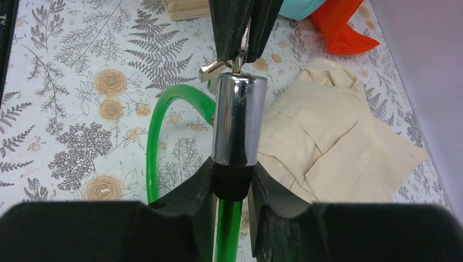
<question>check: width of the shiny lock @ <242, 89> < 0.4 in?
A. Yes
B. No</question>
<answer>B. No</answer>
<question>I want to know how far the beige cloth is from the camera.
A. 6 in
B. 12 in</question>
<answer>B. 12 in</answer>
